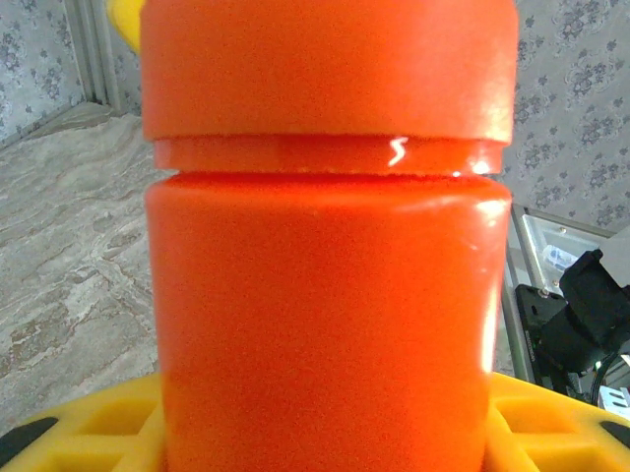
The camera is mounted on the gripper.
The distance between the camera and the surface at (531, 86) comes out to 559 mm.
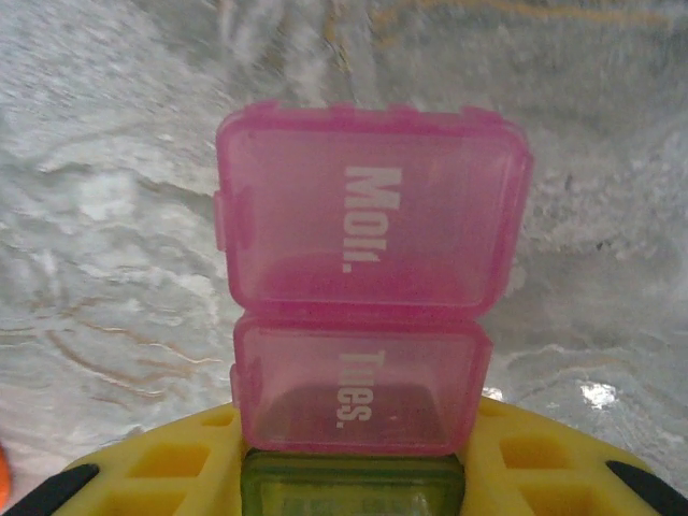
The distance between the camera and the pill case at (371, 269) comes out to 59 mm.
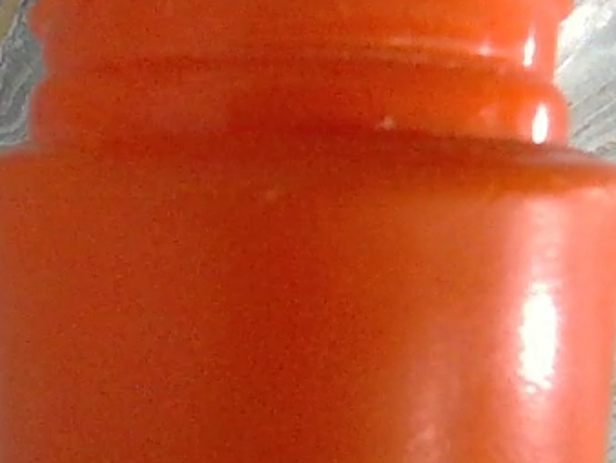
The distance between the camera and the small orange bottle at (297, 288) comes out to 49 mm.
